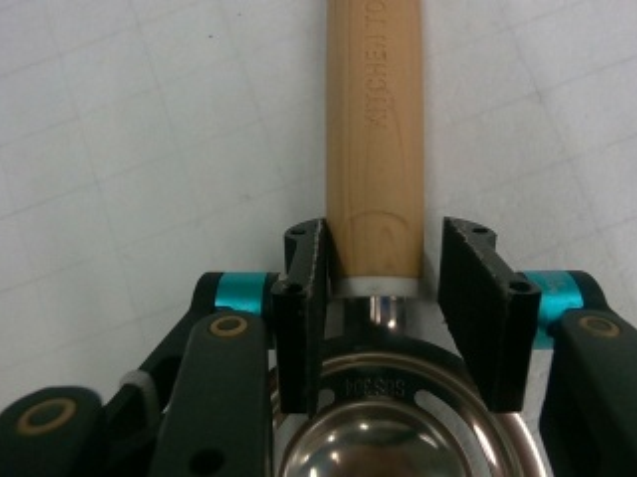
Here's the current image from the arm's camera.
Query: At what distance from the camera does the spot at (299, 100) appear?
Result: 4.6 in
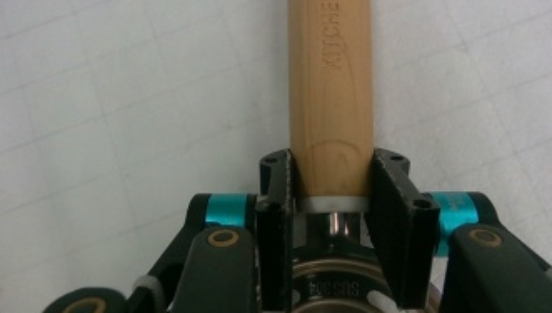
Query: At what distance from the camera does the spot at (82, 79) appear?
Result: 4.9 in
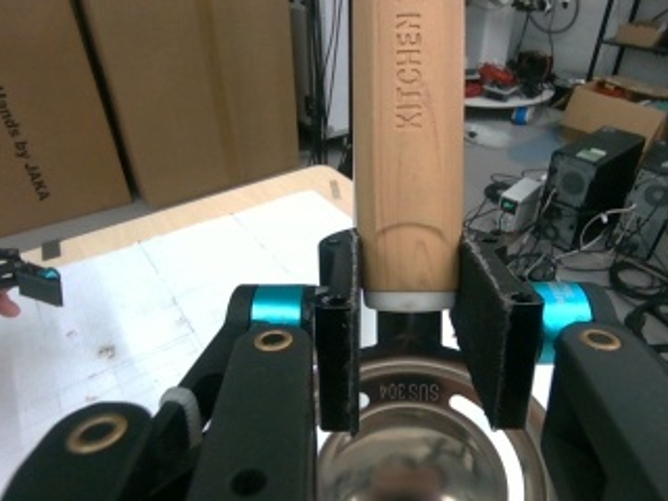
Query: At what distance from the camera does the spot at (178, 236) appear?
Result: 24.5 in
